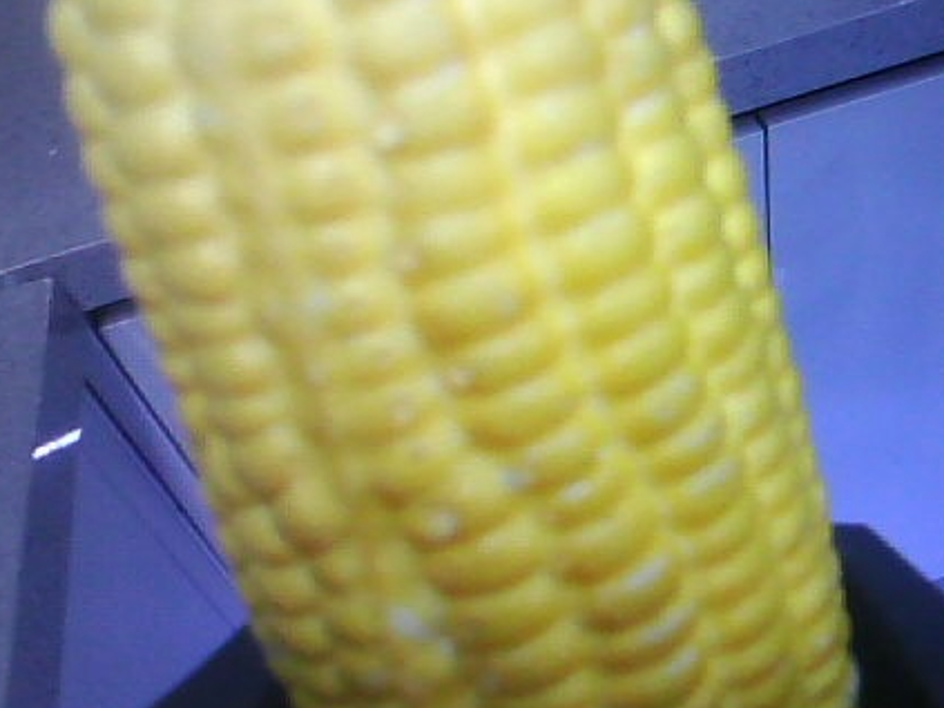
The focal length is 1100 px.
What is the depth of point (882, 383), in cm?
88.4
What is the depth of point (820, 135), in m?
0.678
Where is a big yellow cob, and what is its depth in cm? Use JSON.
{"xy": [398, 108], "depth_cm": 7.0}
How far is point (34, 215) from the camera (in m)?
0.585
